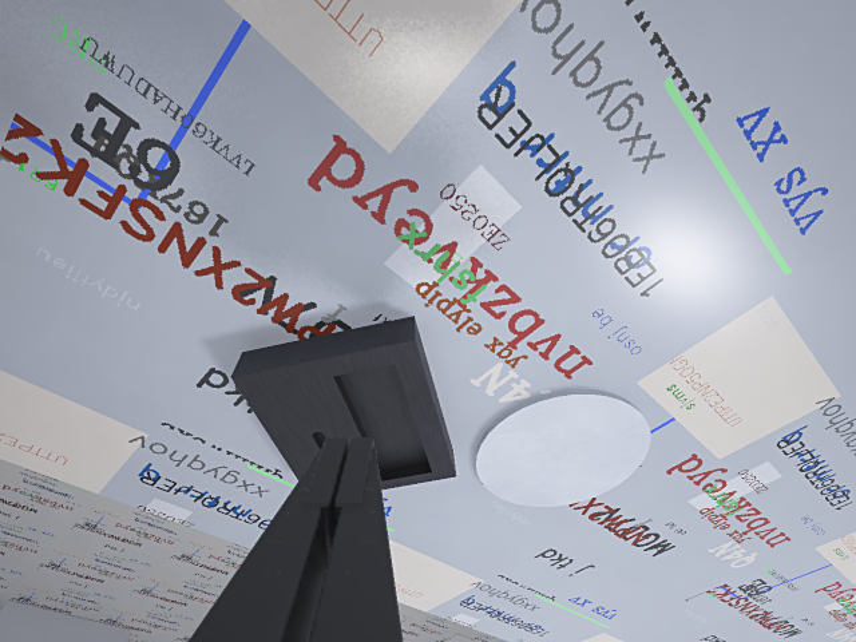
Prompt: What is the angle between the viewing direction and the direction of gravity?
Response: 35°

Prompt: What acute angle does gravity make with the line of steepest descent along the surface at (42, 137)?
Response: 90°

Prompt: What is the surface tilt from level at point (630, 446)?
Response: 0°

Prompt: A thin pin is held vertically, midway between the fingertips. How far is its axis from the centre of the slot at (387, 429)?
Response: 7.8 centimetres

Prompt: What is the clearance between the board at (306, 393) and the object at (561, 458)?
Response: 1.4 centimetres

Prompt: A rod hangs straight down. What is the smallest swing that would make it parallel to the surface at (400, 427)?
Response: 90°

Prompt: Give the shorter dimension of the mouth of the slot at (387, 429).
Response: 2.9 centimetres

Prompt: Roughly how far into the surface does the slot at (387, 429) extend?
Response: 0.7 centimetres

